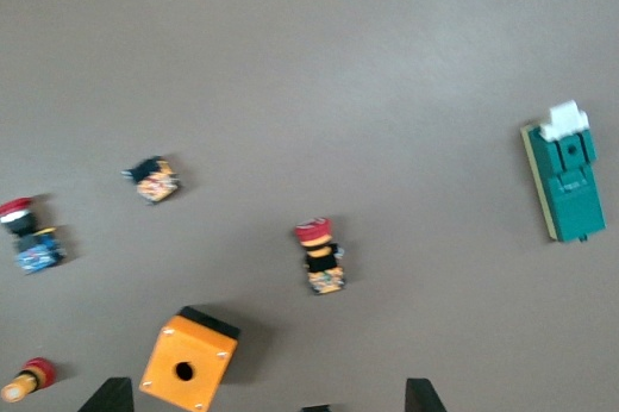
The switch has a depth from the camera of 17.4 inches.
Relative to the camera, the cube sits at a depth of 18.2 inches.
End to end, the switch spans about 5.3 inches.
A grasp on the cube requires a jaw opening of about 3.0 inches.
